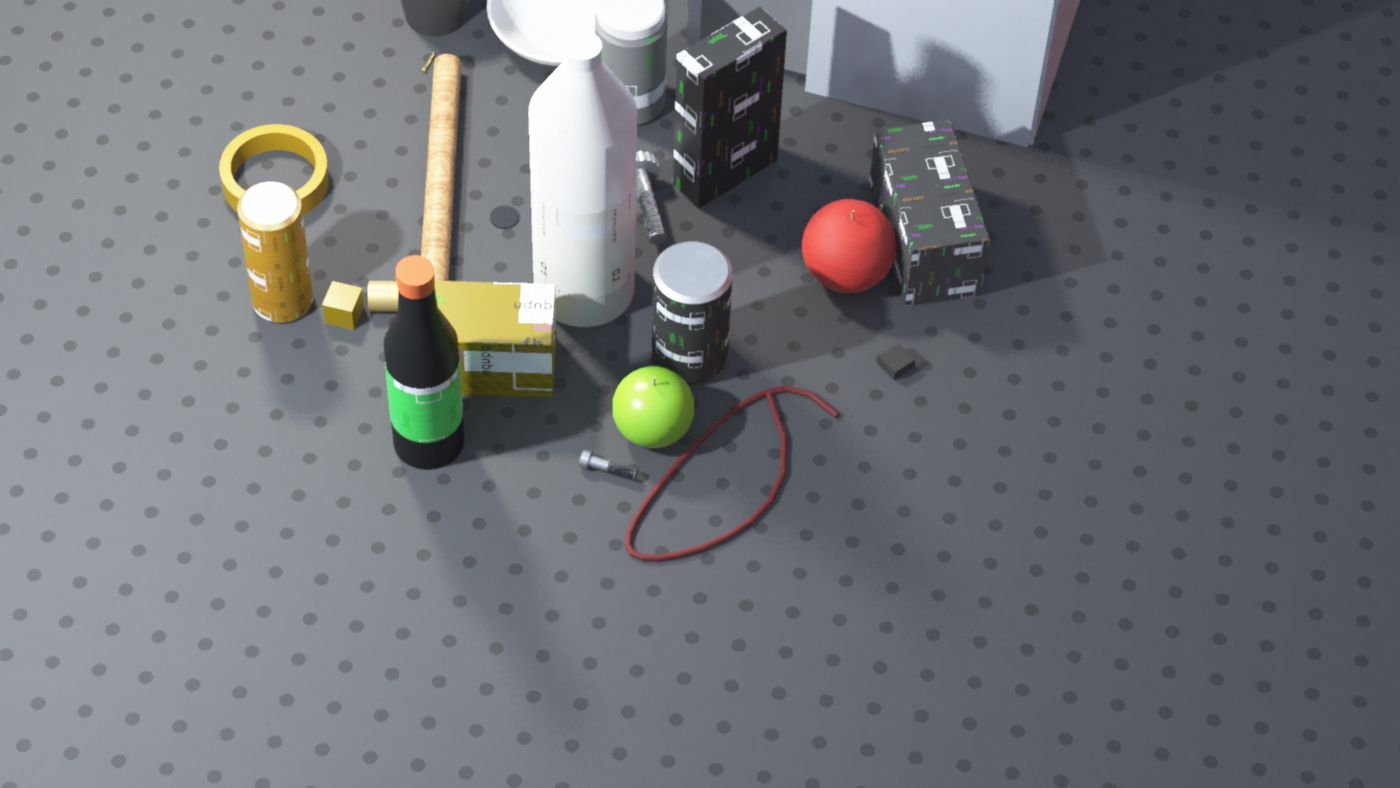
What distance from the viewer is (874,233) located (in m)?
2.545

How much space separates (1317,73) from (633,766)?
0.975m

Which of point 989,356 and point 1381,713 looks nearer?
point 1381,713

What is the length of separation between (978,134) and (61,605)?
3.051 ft

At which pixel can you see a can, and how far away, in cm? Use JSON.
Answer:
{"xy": [691, 311], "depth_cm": 244.3}

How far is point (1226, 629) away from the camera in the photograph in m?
2.403

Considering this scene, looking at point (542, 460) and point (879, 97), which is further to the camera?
point (879, 97)

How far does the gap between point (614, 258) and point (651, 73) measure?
227mm

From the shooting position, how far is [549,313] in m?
2.478

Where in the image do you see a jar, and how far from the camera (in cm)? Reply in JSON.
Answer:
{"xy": [636, 49], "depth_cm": 261.4}

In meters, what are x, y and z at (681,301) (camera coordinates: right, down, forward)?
(-0.015, -0.076, 2.435)

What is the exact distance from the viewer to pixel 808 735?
2.334m

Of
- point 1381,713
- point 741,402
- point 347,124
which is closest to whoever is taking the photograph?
point 1381,713

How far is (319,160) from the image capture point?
8.651 feet

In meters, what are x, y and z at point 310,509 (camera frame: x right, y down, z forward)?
(-0.323, 0.096, 2.447)

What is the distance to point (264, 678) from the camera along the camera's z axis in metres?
2.351

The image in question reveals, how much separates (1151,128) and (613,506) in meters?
0.648

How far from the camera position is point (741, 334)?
2.566 meters

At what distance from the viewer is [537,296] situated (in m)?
2.489
